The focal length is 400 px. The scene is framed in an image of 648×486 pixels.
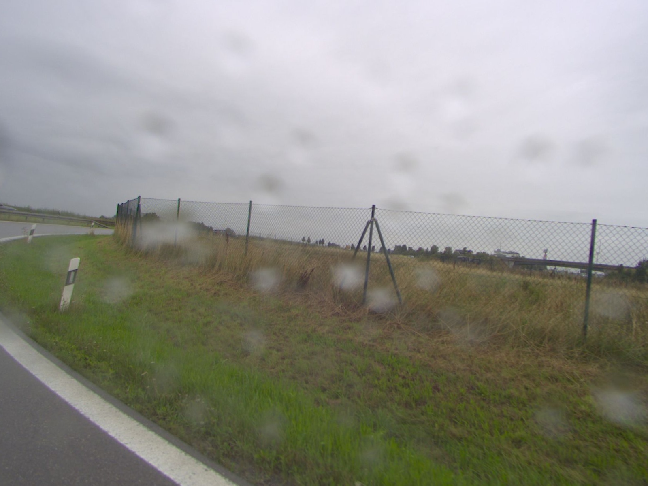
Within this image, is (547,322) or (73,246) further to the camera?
(73,246)

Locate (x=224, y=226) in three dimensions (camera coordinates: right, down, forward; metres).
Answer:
(-2.46, -0.39, 9.96)

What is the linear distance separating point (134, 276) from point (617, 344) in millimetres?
10133

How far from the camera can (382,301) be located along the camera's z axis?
649cm

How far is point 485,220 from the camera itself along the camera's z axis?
19.6 feet

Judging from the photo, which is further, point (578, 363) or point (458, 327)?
point (458, 327)

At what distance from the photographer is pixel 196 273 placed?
9.79 metres

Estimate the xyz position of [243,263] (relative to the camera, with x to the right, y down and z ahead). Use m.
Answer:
(-1.80, 0.45, 9.00)

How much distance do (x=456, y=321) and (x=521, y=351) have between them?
3.16 ft

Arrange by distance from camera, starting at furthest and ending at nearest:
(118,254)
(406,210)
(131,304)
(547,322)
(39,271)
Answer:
(118,254) > (39,271) > (131,304) > (406,210) > (547,322)

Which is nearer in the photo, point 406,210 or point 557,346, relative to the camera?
point 557,346

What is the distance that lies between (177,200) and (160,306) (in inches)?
182

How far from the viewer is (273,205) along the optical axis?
866cm

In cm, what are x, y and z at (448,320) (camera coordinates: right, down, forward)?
(189, 113, 601)

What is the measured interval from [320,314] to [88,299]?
4918mm

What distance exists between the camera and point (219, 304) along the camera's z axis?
7787 mm

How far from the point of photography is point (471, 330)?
5.76m

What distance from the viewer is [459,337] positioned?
5.76 m

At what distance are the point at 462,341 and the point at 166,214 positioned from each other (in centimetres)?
922

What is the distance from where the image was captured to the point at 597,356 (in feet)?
16.6

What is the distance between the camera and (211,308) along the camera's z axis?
7.72 meters

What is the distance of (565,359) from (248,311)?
5.07 m

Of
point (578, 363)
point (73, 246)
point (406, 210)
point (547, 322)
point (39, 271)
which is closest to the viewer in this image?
point (578, 363)
